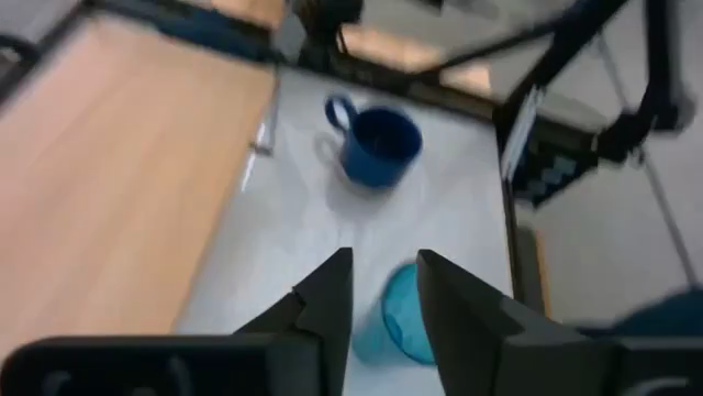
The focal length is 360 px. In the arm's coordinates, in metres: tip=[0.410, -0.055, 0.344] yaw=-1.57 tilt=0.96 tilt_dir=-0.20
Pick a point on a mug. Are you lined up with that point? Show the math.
Mug: at (371, 168)
Spot straight below the gripper: (295, 367)
Error right in the picture ≈ 0.089 m
Error up in the picture ≈ 0.259 m
Picture right, in the arm's axes = (cos(yaw), sin(yaw)) = (cos(-1.57), sin(-1.57)) = (0.001, -1.000)
Picture up, in the arm's axes = (-sin(yaw), cos(yaw)) = (1.000, 0.001)
Move = error right × picture right + error up × picture up = 0.089 × (0.001, -1.000) + 0.259 × (1.000, 0.001) = (0.259, -0.089) m
Target = tip + move = (0.410, -0.055) + (0.259, -0.089) = (0.669, -0.144) m
Distance to move = √(0.259² + (-0.089)²) = 0.274 m
Lined up (within 0.02 m)? 0.274 ≥ 0.02, so no
